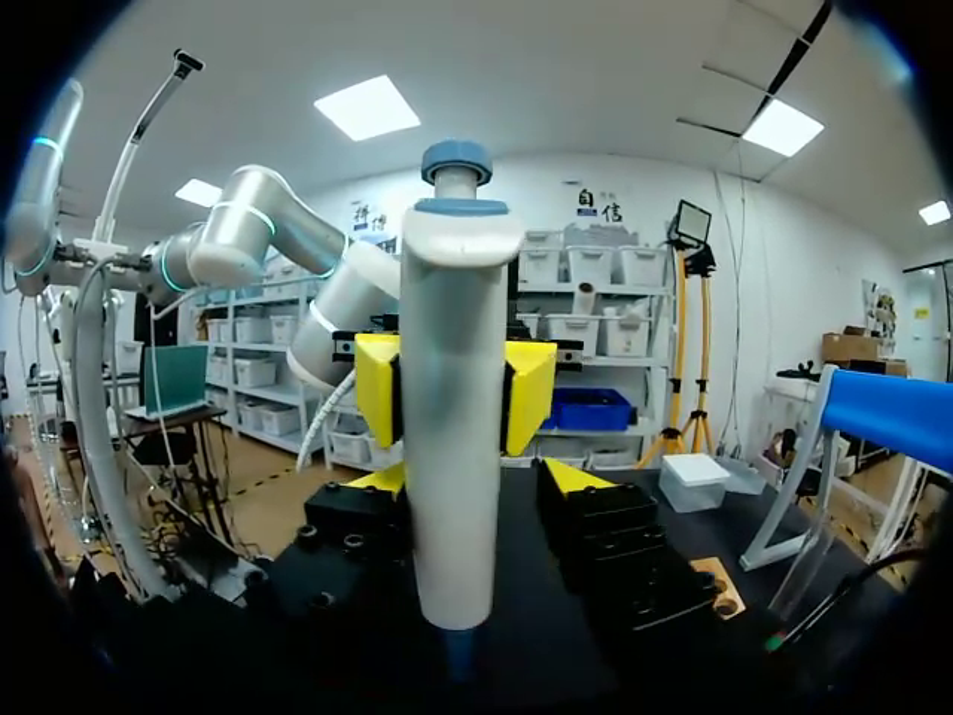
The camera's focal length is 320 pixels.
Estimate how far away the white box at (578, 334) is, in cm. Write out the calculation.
Real size: about 28.5 cm
Opposite edges: (547, 333), (598, 336)
Size in pixels = sqrt((598 - 547)^2 + (336 - 333)^2) = 51 px
Depth = focal length * real size / size in pixels = 320 * 28.5 / 51 = 178.8 cm
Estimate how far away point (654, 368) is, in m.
2.010
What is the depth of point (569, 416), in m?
1.691
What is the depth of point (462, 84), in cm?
147.2
